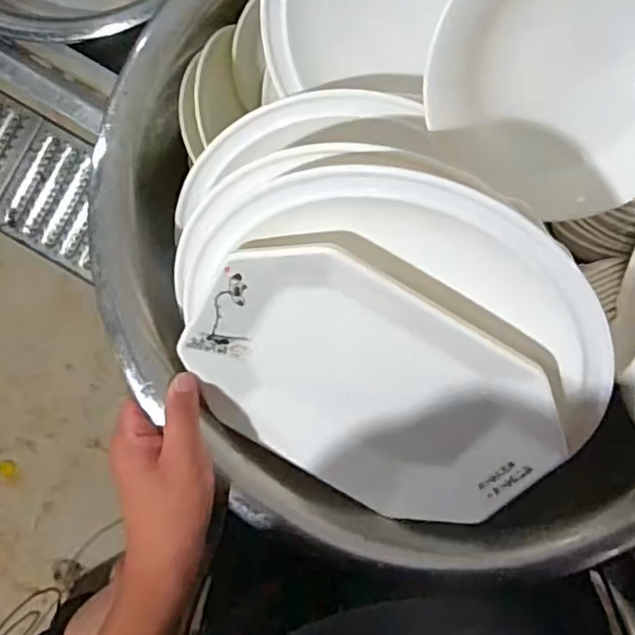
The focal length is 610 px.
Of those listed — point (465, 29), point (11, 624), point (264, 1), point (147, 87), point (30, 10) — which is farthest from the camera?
point (11, 624)

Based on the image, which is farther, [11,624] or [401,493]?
[11,624]

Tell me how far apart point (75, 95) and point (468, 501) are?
1.821 feet

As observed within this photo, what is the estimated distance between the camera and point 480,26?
38.5 centimetres

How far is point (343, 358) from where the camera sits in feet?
1.51

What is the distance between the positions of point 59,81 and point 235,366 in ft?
1.33

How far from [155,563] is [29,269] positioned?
1.25 m

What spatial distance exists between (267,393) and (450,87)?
26.5cm

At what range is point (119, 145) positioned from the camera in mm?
466

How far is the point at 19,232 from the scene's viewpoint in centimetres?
147.7

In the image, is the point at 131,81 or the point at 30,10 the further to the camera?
the point at 30,10

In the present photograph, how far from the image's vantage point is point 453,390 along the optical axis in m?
0.45

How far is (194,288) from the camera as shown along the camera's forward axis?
1.460 feet

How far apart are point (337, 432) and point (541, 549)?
18.1 centimetres

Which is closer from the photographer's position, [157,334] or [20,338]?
[157,334]

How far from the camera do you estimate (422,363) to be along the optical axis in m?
0.45

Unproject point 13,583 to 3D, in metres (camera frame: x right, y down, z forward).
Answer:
(-0.798, 0.669, 1.810)

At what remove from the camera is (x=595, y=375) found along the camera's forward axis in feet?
1.29

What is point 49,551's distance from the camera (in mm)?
1696

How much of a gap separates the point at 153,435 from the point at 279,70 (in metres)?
0.29

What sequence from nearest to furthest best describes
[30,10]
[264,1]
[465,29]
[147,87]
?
[465,29]
[264,1]
[147,87]
[30,10]

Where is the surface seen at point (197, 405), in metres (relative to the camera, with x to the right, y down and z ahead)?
(-0.086, 0.057, 0.465)

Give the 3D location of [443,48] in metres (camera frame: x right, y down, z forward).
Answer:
(0.086, -0.184, 0.382)
